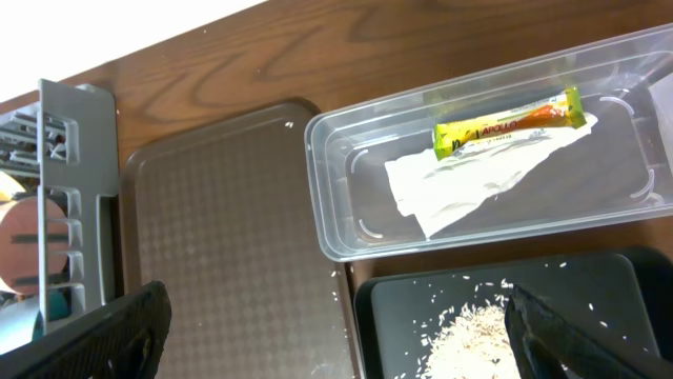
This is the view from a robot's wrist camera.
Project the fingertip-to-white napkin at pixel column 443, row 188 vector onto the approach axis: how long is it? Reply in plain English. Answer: Along the gripper's pointing direction, the white napkin at pixel column 443, row 188 lies ahead of the fingertips by 24.3 centimetres.
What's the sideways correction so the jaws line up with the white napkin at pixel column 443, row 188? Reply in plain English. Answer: The arm's lateral step to align the jaws with the white napkin at pixel column 443, row 188 is 10.9 centimetres to the right.
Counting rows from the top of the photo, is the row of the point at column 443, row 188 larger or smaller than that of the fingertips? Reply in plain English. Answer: The row number is smaller for the point at column 443, row 188.
